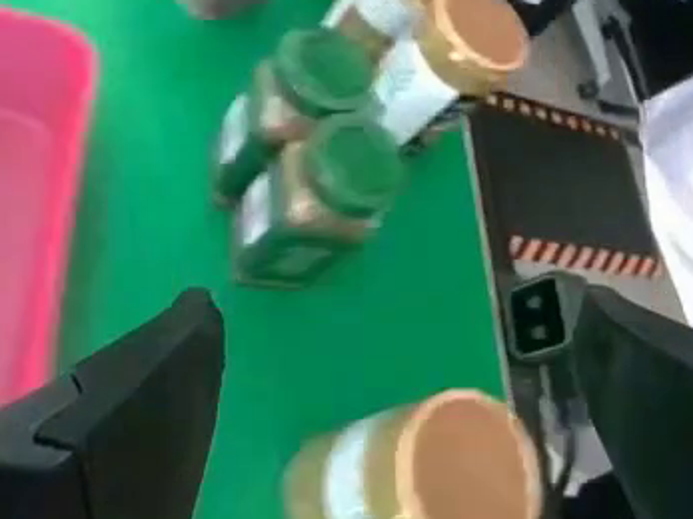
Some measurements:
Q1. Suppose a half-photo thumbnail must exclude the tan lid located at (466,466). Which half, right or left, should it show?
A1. Left

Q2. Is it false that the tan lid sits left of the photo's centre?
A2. Yes

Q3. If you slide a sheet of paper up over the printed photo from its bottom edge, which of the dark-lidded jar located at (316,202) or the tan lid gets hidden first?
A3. The tan lid

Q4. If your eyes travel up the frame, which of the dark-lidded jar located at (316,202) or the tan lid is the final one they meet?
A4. The dark-lidded jar

